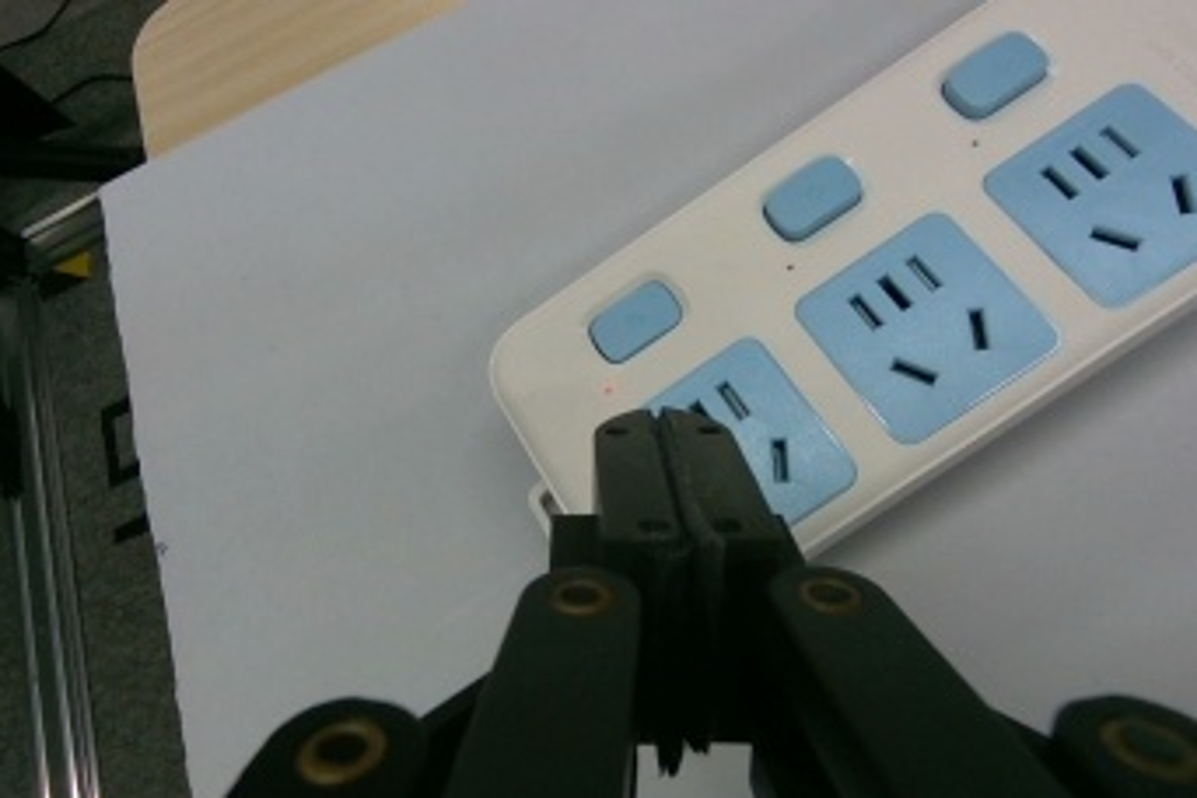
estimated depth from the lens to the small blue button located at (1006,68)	5.7 in
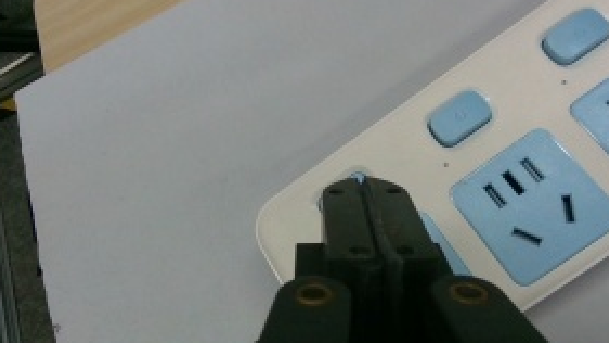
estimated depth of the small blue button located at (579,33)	5.5 in
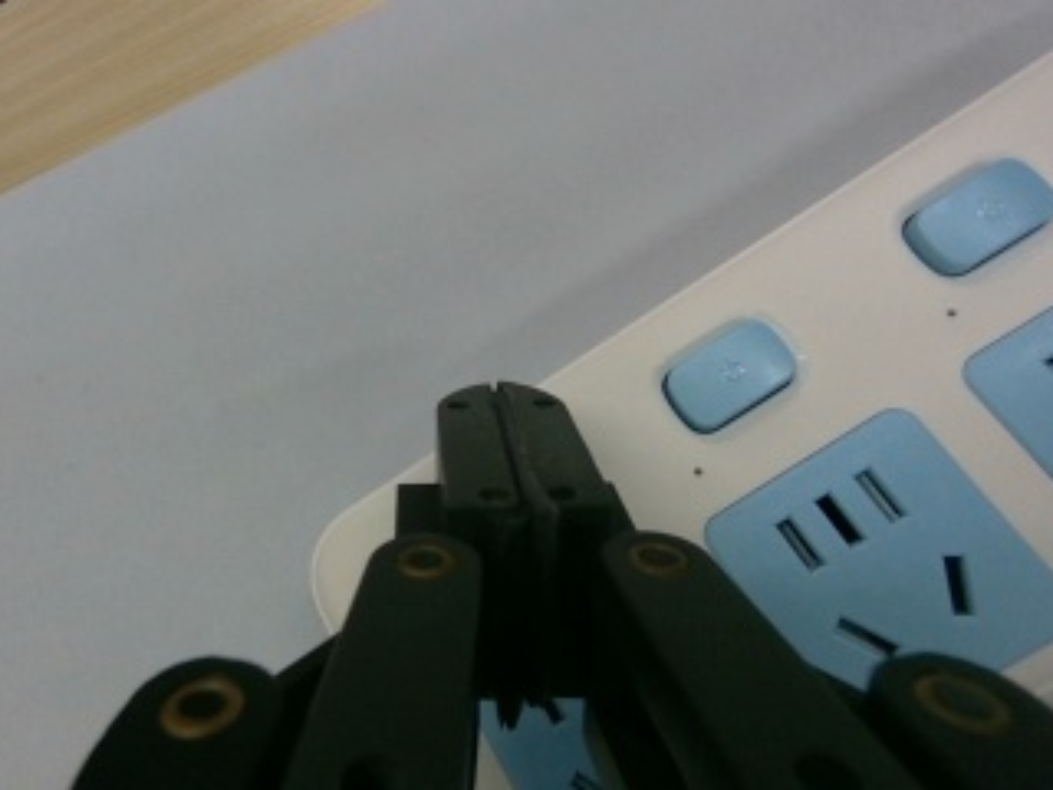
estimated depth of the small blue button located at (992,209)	4.0 in
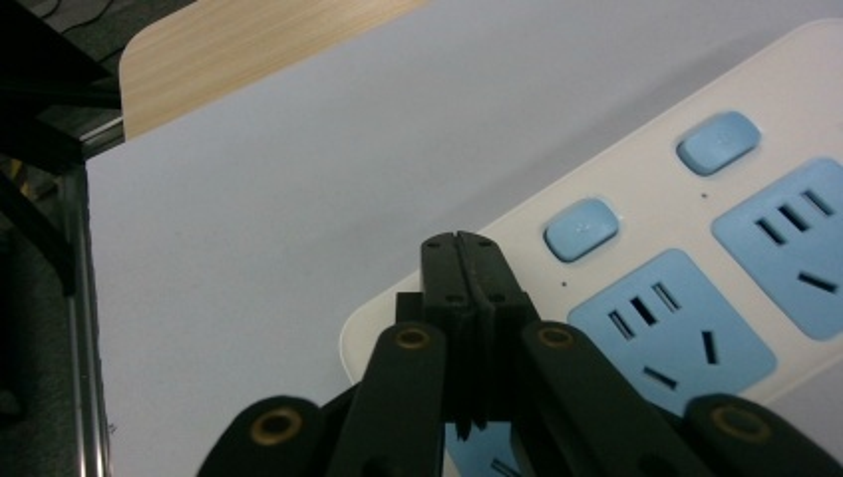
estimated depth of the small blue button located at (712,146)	4.4 in
